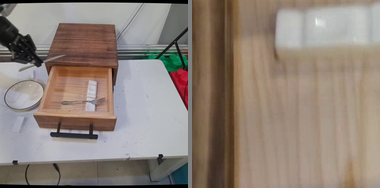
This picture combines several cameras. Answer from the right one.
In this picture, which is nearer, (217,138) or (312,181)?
(217,138)

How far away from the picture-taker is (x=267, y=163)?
43.2 centimetres

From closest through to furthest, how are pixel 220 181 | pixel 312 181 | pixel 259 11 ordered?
pixel 220 181
pixel 312 181
pixel 259 11

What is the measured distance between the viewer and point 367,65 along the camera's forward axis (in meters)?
0.44

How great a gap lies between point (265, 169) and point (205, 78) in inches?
4.64

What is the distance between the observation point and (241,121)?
450 millimetres

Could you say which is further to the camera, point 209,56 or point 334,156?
point 334,156

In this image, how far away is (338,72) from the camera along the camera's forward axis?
1.467ft

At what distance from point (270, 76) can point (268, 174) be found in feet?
0.30

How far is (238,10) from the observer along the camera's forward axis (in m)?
0.49

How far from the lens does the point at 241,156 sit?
0.44 metres

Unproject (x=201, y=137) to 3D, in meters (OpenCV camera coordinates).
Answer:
(-0.056, 0.029, 0.335)

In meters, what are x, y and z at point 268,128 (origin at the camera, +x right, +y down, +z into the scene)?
(-0.015, 0.031, 0.443)

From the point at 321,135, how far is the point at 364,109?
44 millimetres

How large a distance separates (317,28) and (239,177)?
0.486 feet

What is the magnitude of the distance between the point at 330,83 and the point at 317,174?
8.4 centimetres

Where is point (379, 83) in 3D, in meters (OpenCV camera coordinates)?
(0.083, -0.010, 0.435)

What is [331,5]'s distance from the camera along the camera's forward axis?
0.47 m

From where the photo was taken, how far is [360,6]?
1.475 feet

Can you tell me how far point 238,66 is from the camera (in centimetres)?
47.0

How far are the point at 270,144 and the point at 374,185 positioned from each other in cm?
9.9

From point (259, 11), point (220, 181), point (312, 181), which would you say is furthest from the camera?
point (259, 11)
